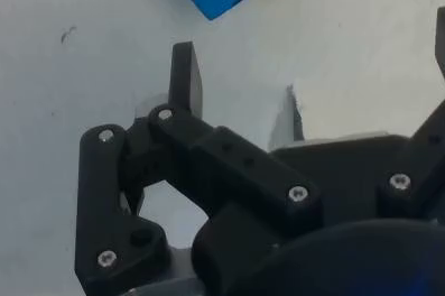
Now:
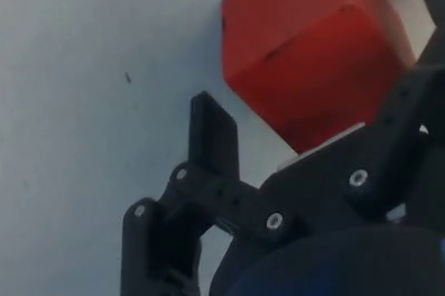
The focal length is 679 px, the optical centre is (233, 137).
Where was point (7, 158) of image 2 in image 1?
out of view
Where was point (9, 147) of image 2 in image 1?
out of view
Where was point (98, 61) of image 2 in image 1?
out of view
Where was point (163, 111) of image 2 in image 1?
out of view
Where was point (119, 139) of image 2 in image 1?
out of view
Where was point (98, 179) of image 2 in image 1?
out of view
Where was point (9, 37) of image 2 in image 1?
out of view
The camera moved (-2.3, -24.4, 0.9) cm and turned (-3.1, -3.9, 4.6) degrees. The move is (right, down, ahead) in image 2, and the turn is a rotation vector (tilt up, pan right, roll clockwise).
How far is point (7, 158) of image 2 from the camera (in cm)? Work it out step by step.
Same point in image 1: out of view, so can't triangulate
Depth ≈ 30.9 cm
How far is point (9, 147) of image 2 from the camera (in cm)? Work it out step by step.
Same point in image 1: out of view, so can't triangulate
Depth ≈ 30.5 cm
